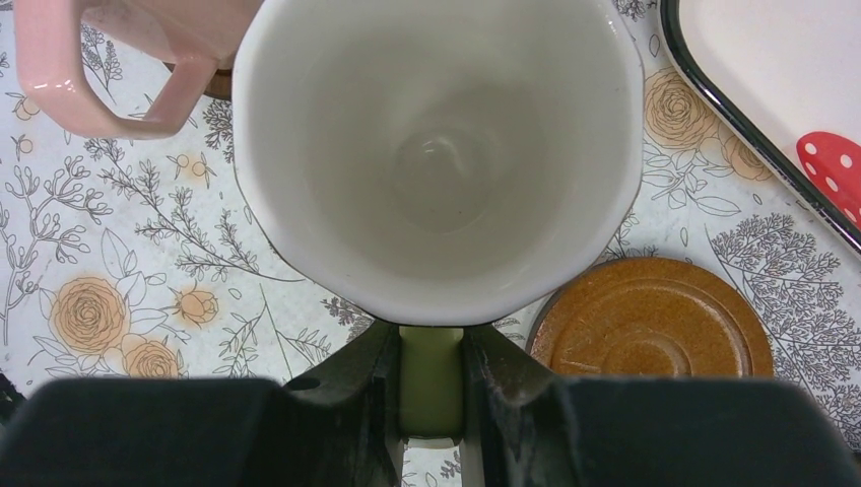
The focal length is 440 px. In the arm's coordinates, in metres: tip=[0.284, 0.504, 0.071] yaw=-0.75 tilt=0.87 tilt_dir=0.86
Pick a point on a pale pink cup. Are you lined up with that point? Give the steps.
Pale pink cup: pixel (187, 30)
Going straight down, the gripper lands at: (432, 302)
Gap right in the image ~ -0.082 m
Gap up in the image ~ 0.093 m
Image right, in the arm's axes = (cos(yaw), sin(yaw)) = (cos(-0.75), sin(-0.75)) = (0.732, -0.682)
Image up, in the arm's axes = (-sin(yaw), cos(yaw)) = (0.682, 0.732)
Move = gap right * image right + gap up * image up = -0.082 * (0.732, -0.682) + 0.093 * (0.682, 0.732) = (0.003, 0.124) m
Goal = tip + move = (0.284, 0.504) + (0.003, 0.124) = (0.287, 0.628) m
Length of the move = sqrt(0.003**2 + 0.124**2) = 0.124 m
Lined up (within 0.02 m)? 0.124 >= 0.02, so no
